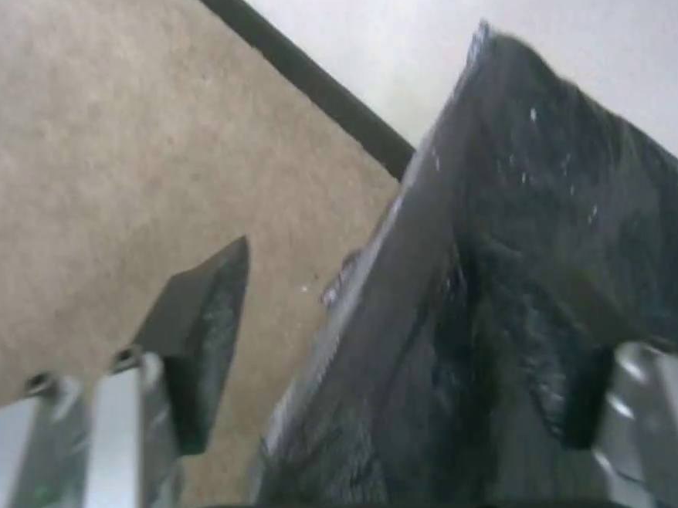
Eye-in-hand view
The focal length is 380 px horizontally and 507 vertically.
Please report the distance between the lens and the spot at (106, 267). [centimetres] 45.5 centimeters
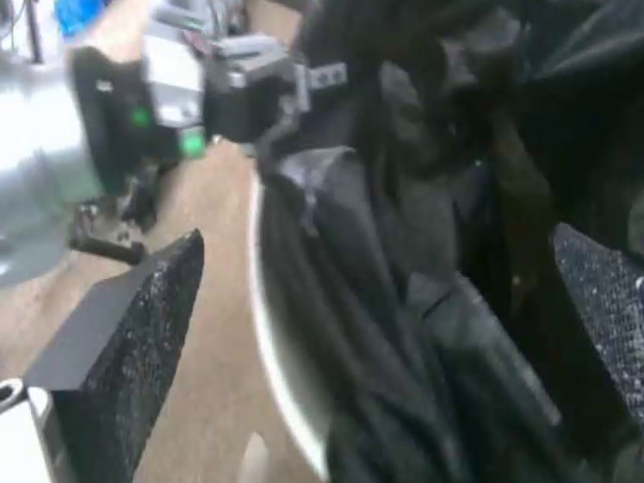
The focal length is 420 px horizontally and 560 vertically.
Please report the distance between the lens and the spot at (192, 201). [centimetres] 96.9 centimeters
